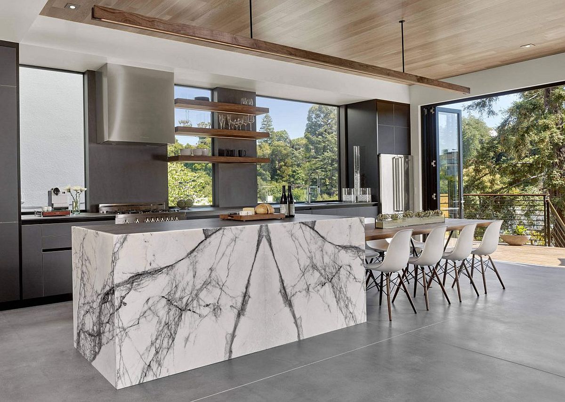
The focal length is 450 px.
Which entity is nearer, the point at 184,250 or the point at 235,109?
the point at 184,250

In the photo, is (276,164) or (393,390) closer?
(393,390)

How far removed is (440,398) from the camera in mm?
2352

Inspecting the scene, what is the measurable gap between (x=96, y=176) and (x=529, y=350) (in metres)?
4.71

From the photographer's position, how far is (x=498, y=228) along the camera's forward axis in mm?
4805

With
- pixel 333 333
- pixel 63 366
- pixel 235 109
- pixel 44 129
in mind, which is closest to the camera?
pixel 63 366

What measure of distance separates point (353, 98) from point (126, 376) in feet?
19.4

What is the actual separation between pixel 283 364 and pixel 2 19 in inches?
142

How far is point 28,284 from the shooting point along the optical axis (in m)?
4.41

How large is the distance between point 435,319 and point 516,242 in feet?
19.6

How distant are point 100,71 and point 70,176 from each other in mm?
1291

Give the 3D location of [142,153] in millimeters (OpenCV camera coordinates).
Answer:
(-1758, -593, 5633)

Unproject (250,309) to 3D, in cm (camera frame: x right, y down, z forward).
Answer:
(-22, 75, 308)

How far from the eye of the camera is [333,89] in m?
6.85

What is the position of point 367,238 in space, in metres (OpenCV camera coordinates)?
(0.74, 0.33, 3.89)

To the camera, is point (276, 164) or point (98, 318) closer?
point (98, 318)

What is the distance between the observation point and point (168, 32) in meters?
3.20

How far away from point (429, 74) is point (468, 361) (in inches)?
212

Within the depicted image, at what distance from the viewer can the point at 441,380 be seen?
2.58 m

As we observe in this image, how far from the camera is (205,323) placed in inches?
114

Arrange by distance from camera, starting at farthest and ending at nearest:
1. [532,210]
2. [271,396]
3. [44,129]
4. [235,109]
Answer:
[532,210], [235,109], [44,129], [271,396]

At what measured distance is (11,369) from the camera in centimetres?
285

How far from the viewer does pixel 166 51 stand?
5215 mm
